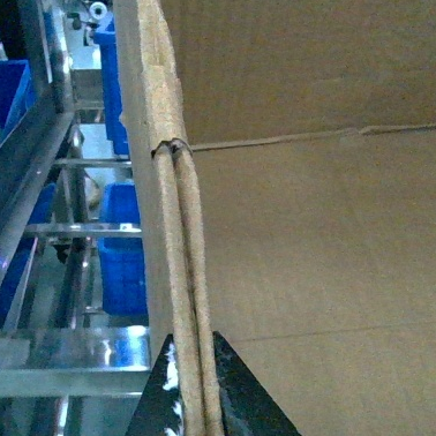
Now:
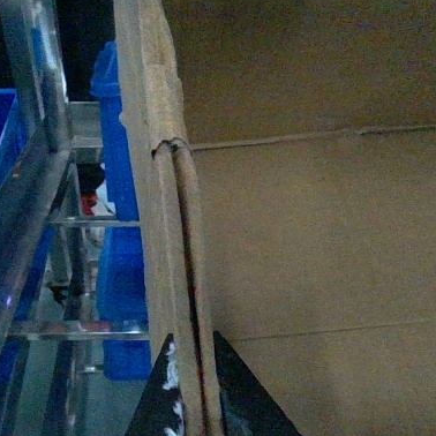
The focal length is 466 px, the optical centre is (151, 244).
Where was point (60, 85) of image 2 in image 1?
[67, 57]
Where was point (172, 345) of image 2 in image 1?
on the gripper
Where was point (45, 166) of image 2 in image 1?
[53, 122]
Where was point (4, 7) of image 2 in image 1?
out of view
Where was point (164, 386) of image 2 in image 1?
on the gripper
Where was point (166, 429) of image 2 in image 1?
on the gripper
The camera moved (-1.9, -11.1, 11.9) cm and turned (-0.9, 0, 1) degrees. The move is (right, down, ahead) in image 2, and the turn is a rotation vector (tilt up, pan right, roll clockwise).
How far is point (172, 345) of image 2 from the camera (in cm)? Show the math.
Same point in image 1: it moves with the camera, so can't triangulate
Estimated depth: about 8.1 cm
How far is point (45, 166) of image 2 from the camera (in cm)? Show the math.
Same point in image 1: (53, 122)
Lens distortion: small
With the camera's turn undone = (53, 122) rotated by (0.9, 0, -1) degrees = (50, 116)
Shift in y = 116 - 166 = -50 px
Pixels from centre = 116 - 244 = -128 px
Depth = (focal length * move down - pixels from centre * move ahead) / shift = (466 * (-11.1) - (-128) * 11.9) / (-50) = (-5172.6 - (-1523.2)) / (-50) = -3649.4 / (-50) = 73.0 cm
